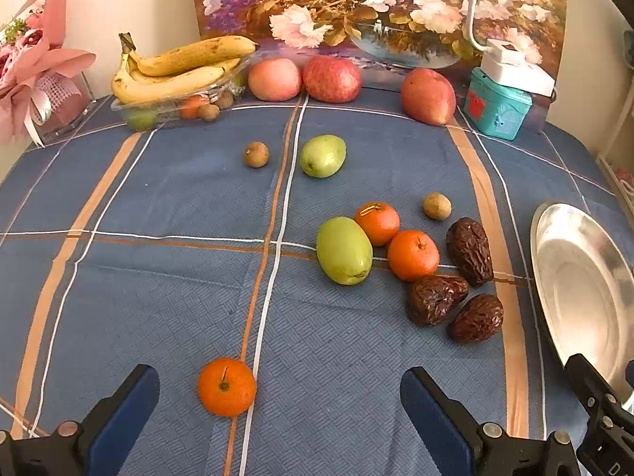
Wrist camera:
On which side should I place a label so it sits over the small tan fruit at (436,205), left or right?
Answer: right
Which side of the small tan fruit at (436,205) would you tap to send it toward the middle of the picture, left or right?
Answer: right
